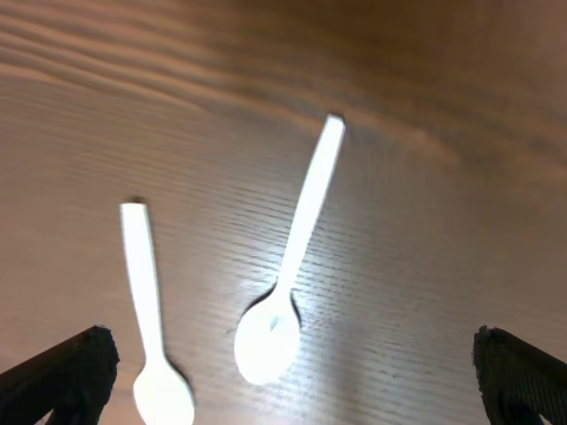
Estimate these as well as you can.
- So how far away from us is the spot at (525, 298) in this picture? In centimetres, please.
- about 20.7cm
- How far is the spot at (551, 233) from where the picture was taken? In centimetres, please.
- about 19.6cm
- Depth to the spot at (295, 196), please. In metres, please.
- about 0.205m
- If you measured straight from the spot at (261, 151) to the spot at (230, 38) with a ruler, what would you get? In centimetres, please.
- about 5.7cm
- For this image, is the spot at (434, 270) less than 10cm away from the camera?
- no
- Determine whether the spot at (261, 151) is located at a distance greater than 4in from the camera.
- yes
